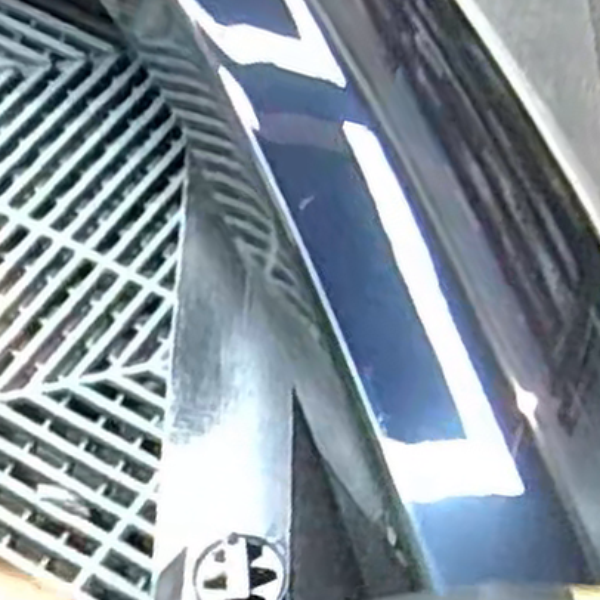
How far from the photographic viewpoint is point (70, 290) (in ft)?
1.819

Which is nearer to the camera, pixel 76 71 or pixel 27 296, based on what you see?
pixel 27 296

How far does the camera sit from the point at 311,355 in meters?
0.529

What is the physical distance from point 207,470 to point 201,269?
0.351ft

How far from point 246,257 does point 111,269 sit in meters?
0.064

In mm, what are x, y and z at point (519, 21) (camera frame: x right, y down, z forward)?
(112, -141, 576)

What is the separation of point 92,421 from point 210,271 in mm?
94

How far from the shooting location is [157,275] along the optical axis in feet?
1.815

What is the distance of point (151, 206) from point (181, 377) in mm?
103

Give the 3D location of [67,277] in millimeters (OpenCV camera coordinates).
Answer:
(-110, -10, 559)

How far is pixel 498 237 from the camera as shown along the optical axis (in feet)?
2.019

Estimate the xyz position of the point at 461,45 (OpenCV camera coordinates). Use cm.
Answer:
(8.4, -13.0, 58.5)

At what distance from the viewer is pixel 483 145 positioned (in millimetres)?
608

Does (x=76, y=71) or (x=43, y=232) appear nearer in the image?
(x=43, y=232)

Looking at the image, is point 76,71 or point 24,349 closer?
point 24,349

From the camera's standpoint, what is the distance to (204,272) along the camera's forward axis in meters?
0.552

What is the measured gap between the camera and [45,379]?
1.721ft

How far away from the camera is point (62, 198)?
58.0 cm

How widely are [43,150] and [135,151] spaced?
0.153 ft

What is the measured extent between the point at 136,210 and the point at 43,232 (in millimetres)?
46

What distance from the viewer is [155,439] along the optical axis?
503 millimetres
